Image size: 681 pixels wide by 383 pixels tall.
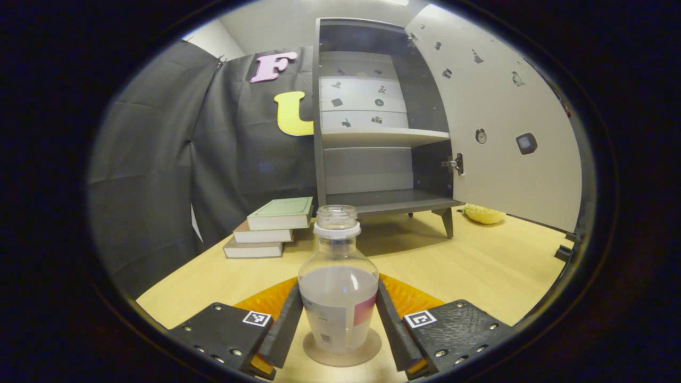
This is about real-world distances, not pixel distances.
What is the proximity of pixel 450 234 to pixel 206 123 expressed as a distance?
52.98 inches

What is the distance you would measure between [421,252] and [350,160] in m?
0.453

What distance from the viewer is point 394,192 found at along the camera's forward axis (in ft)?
2.006

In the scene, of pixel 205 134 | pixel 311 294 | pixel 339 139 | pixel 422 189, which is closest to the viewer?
pixel 311 294

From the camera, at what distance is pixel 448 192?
0.442 m

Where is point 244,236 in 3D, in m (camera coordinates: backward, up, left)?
(-0.439, -0.143, 0.283)

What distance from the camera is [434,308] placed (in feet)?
0.213

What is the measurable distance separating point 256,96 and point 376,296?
1128 mm

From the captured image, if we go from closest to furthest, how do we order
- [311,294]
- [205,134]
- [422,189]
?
[311,294] < [422,189] < [205,134]

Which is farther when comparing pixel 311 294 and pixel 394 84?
pixel 394 84

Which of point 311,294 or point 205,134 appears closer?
point 311,294

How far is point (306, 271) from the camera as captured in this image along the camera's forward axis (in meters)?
0.106

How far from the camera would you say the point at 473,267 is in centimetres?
27.3

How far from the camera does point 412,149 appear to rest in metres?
0.643

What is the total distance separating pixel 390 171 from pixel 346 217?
608 mm

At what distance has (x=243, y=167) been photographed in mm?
787

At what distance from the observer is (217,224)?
0.766 metres

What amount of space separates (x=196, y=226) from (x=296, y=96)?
3.309 ft

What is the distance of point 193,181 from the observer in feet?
2.282

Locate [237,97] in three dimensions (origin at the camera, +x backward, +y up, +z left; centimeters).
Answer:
(-74.0, 68.2, 62.8)

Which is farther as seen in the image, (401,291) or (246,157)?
(246,157)

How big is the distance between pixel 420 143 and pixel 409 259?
0.432 metres

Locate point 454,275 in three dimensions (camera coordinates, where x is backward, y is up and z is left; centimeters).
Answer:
(-27.3, -20.6, -25.8)
